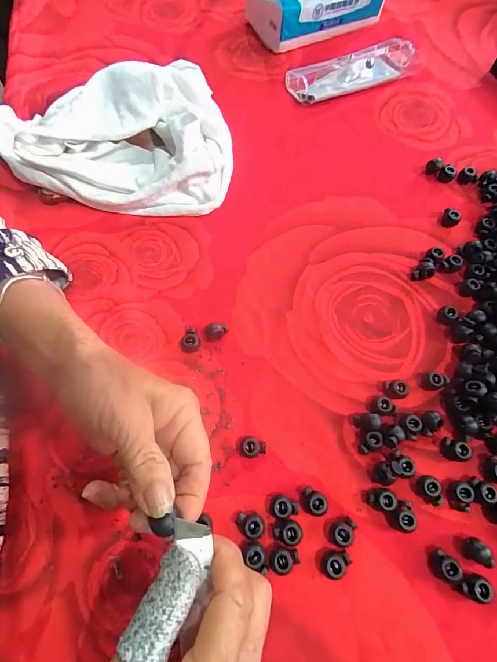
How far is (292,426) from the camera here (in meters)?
0.269

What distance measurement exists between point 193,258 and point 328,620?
29.1cm

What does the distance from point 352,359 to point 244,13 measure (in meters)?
0.491

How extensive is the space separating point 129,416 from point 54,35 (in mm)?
531

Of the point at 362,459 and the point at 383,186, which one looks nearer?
the point at 362,459

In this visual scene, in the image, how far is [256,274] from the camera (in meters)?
0.319

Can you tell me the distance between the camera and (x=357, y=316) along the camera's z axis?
0.994ft

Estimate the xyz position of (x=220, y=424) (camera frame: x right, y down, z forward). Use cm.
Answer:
(-2.1, 7.3, 26.9)

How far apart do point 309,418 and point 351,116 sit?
0.344 meters

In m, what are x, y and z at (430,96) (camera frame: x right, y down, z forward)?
(0.212, -0.274, 0.403)

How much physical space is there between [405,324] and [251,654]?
0.821 ft

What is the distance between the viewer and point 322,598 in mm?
221

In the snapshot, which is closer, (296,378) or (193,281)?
(296,378)

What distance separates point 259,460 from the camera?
10.11 inches

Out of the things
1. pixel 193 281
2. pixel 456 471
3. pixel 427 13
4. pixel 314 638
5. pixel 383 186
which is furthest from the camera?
pixel 427 13

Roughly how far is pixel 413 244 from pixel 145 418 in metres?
0.288

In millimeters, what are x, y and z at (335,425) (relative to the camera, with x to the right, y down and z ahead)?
(68, 74, 269)

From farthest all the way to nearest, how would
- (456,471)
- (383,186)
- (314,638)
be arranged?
(383,186) > (456,471) > (314,638)

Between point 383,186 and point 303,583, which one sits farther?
point 383,186

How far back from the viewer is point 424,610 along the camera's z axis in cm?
21.9

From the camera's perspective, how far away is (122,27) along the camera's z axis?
0.460m

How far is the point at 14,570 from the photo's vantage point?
21.8cm

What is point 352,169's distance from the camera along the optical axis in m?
0.361
